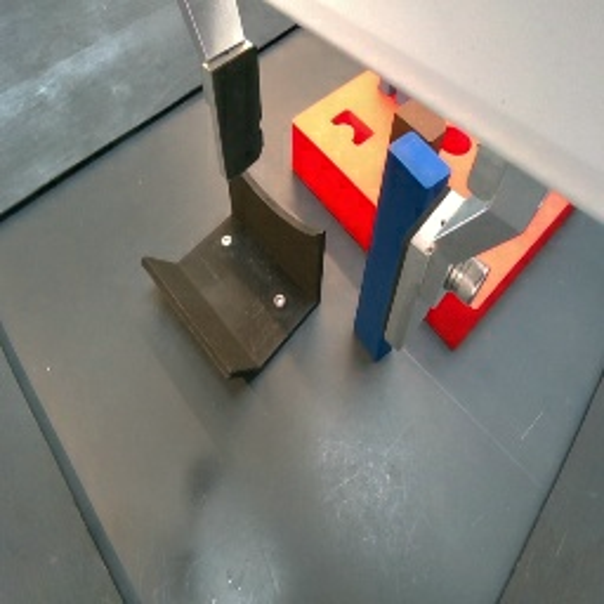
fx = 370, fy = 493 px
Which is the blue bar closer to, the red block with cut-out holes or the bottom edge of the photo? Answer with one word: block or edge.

Block

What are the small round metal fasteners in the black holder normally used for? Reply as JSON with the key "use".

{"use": "fastening parts in place"}

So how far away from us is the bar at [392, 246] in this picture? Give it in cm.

23.8 cm

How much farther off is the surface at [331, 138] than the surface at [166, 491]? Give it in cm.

9.6 cm

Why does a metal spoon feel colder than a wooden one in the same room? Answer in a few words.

Metal conducts heat away faster

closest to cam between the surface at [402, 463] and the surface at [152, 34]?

the surface at [402, 463]

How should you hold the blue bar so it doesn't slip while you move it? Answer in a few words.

Grip it firmly by its flat sides

